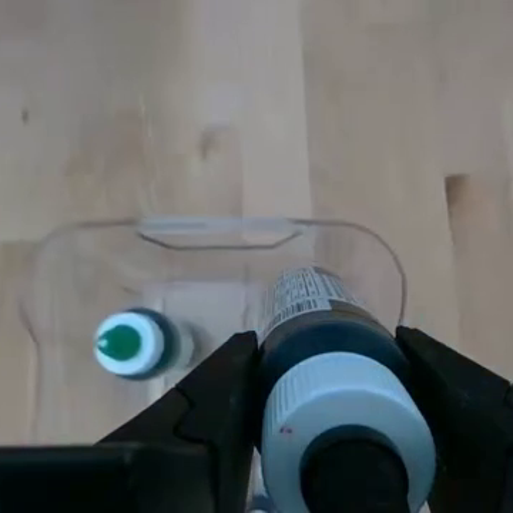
Tell me the width of the white cap at 127,335 in the real world.

Roughly 3.0 centimeters.

What distance separates the white cap at 127,335 from the camera?

20.5 centimeters from the camera.

